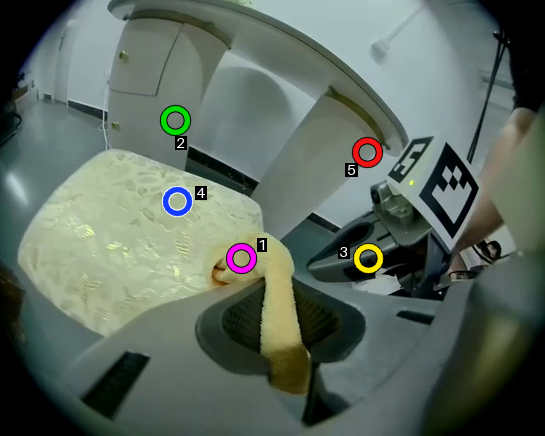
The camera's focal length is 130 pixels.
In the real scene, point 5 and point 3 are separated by 39.5 centimetres, point to point.
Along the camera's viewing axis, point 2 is 32.2 centimetres out.
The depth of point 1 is 12.1 centimetres.
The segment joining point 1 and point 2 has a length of 53.9 centimetres.
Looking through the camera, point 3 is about 9.7 centimetres away.
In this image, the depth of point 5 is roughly 32.9 centimetres.
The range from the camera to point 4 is 14.8 centimetres.
